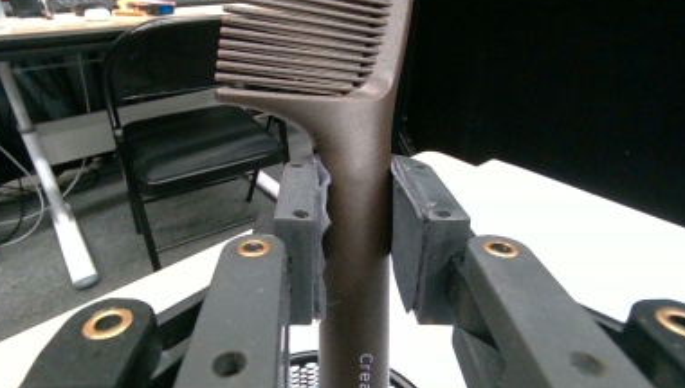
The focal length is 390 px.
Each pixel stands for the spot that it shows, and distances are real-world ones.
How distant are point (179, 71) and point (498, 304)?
0.941 m

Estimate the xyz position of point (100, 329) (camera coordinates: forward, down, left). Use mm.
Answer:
(59, 21, 38)

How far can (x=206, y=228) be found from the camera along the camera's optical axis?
55.24 inches

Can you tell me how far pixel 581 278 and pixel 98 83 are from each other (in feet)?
5.319

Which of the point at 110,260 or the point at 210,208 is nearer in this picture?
the point at 110,260

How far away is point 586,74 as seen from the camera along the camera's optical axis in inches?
39.54

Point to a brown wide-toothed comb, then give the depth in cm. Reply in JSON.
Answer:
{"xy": [356, 197], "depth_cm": 10.1}

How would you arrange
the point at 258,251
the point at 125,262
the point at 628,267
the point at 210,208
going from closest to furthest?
the point at 258,251
the point at 628,267
the point at 125,262
the point at 210,208

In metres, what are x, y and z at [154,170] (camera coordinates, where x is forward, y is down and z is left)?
(0.933, -0.057, 0.459)

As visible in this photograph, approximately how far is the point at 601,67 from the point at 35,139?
1605mm

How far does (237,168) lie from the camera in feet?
3.293

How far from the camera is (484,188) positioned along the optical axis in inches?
18.47

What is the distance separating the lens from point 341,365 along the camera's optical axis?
0.356ft

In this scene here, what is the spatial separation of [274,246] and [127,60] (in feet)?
2.844

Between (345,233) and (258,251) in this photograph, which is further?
(345,233)

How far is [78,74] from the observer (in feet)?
4.585

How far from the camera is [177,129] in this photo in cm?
112.9

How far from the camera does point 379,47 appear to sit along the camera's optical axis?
0.102m
